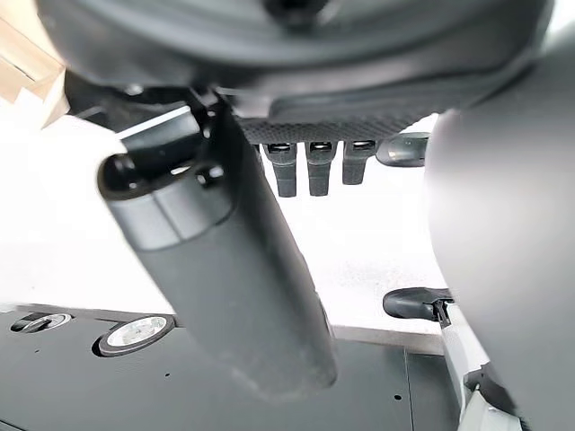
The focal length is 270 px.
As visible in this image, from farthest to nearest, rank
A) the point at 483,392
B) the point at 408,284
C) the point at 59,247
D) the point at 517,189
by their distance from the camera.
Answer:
the point at 59,247 > the point at 408,284 > the point at 483,392 > the point at 517,189

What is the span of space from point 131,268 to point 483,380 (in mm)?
807

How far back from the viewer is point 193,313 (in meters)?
0.06

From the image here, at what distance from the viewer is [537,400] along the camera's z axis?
0.09m

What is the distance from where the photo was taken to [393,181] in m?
0.54

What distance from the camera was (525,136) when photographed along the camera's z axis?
8.5cm

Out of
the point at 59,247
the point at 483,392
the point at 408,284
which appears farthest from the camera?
the point at 59,247

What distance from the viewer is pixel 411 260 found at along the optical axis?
55.1cm

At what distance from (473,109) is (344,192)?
46.6cm

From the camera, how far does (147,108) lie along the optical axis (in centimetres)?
5.4

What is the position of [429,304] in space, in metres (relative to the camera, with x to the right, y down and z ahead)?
(0.276, 0.158, 0.522)

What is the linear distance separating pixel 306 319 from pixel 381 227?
518 mm

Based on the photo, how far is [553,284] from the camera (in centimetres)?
7.6

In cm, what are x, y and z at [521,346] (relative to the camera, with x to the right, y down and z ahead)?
(7.8, 4.1, 8.8)

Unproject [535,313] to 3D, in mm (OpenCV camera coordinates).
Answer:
(76, 28, 82)

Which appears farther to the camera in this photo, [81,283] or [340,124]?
[81,283]

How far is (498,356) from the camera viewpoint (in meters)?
0.10

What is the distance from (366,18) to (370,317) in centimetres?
63.1

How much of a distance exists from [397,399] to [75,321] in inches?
35.48

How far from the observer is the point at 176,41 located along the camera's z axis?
1.68 inches

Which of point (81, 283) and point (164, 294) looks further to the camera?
point (81, 283)

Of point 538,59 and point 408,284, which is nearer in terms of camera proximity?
point 538,59

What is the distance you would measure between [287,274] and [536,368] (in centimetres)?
8.8
